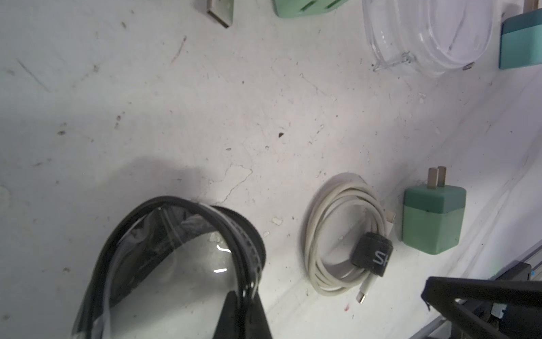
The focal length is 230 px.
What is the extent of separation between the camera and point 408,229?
0.661ft

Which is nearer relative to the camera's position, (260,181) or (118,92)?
(118,92)

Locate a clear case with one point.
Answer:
(153, 291)

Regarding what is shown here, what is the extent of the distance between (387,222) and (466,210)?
140 mm

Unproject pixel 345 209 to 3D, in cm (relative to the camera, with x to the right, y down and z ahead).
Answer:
(5.1, 2.6, 16.8)

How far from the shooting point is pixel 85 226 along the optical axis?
86 millimetres

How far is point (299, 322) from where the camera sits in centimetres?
15.6

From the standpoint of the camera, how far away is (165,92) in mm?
98

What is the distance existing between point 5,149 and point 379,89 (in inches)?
8.04

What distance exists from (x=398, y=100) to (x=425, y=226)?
92 mm

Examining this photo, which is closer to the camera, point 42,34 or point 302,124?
point 42,34

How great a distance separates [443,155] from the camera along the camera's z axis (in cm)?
23.2

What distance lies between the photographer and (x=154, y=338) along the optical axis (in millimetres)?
104

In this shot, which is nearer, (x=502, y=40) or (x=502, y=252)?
(x=502, y=40)

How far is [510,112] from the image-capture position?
0.988 feet

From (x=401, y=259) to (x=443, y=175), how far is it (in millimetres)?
74

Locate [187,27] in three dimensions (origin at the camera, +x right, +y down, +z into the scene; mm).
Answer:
(-38, -59, 100)

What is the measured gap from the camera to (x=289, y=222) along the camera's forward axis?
142mm
